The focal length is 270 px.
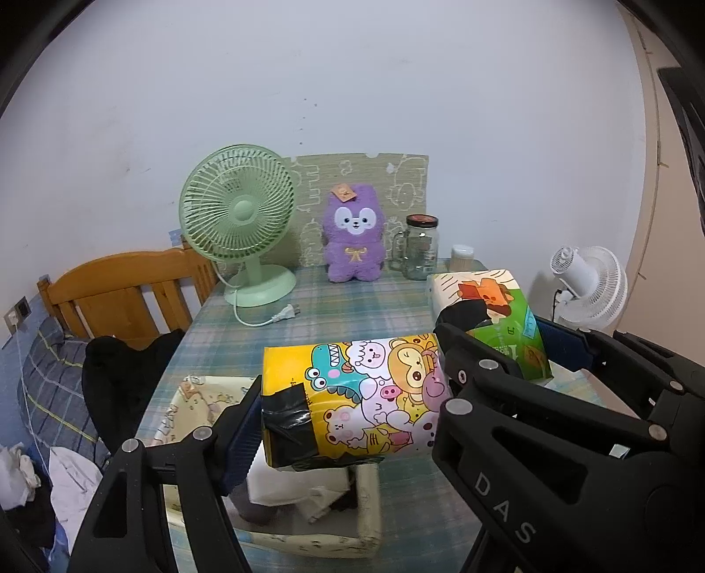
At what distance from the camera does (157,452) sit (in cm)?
6.0

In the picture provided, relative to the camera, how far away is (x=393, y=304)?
20.89 inches

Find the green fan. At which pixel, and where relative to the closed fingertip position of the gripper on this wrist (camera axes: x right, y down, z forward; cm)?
(240, 221), offset (-19.0, -17.9, 27.4)

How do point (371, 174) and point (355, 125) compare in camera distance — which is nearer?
point (355, 125)

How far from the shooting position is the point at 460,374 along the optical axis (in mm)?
92

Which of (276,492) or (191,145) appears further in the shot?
(191,145)

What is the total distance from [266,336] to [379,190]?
42.3 centimetres

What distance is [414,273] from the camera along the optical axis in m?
0.61

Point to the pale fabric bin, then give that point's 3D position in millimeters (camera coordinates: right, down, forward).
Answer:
[370, 507], at (10, 133, 145)

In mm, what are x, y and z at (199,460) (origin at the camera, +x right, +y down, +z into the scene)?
(-44, 43, 58)

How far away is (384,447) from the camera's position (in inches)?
3.60

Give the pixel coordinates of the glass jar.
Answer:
(421,247)

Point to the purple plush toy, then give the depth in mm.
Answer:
(353, 240), 567 mm

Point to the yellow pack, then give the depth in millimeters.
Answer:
[353,401], 96 millimeters

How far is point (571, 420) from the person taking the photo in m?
0.05

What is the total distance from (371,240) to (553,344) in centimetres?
50.1

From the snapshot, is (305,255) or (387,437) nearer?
(387,437)

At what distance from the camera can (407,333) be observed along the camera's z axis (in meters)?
0.45

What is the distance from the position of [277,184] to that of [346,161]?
219mm

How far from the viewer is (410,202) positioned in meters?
0.63

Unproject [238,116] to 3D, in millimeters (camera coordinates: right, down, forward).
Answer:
(-268, -439, 463)

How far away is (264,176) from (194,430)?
43.3 cm
